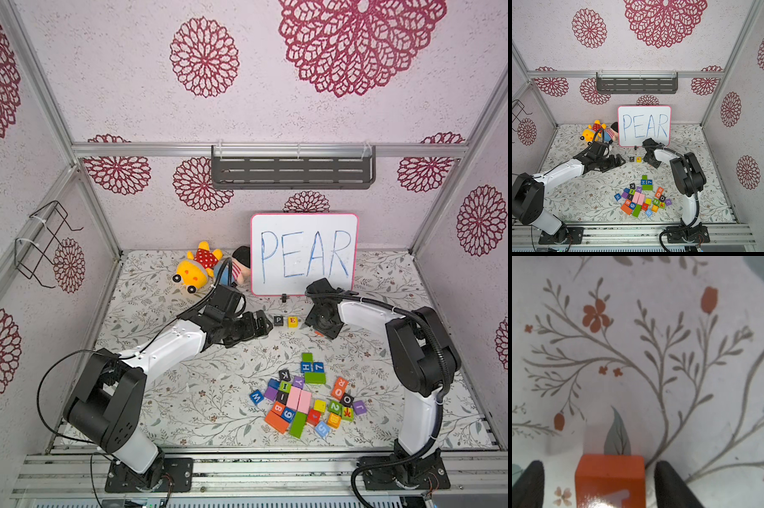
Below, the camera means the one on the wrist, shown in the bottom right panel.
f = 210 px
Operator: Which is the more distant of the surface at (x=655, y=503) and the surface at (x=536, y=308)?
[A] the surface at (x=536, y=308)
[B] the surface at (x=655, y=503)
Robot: [B]
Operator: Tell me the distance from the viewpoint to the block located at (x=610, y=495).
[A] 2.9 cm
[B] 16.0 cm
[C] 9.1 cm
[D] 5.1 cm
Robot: [C]
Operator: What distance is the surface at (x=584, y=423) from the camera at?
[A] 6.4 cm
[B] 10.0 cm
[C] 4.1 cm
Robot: [B]
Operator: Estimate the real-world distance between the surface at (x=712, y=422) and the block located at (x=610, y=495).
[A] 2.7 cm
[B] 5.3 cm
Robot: [B]
